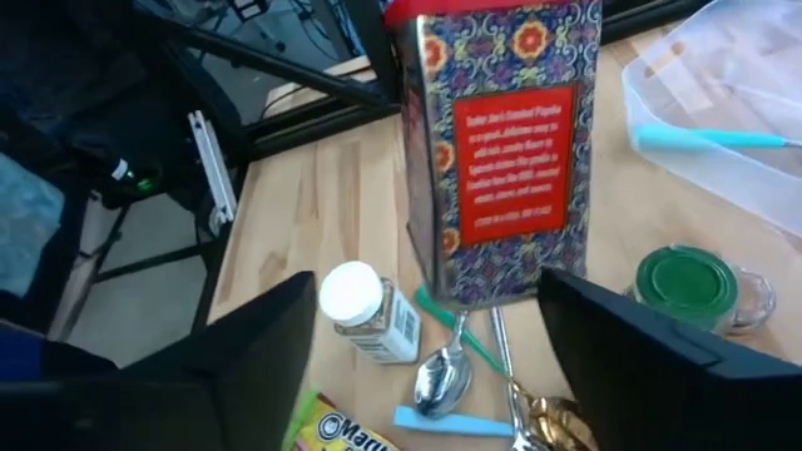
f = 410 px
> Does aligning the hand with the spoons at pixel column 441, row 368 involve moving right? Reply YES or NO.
YES
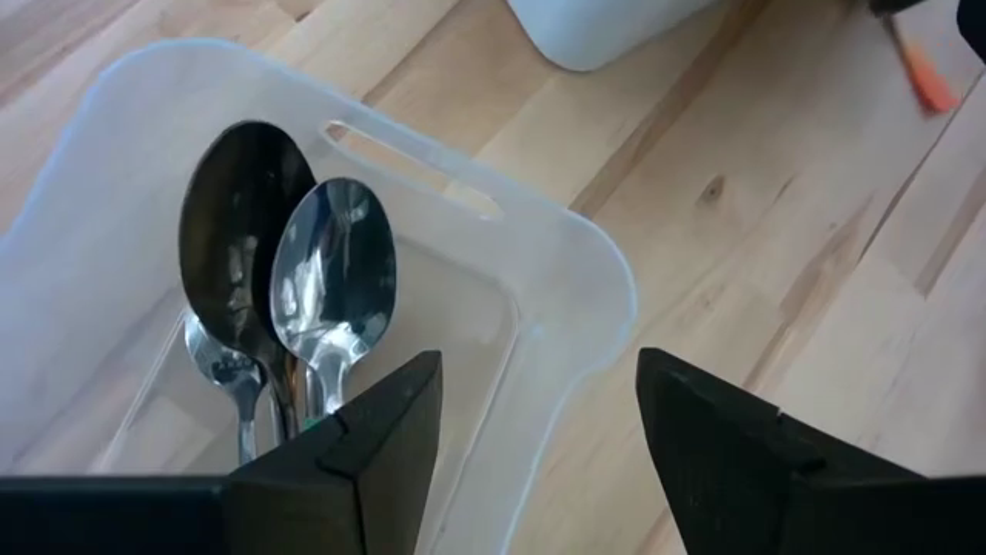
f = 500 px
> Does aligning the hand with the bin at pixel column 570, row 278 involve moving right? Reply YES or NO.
YES
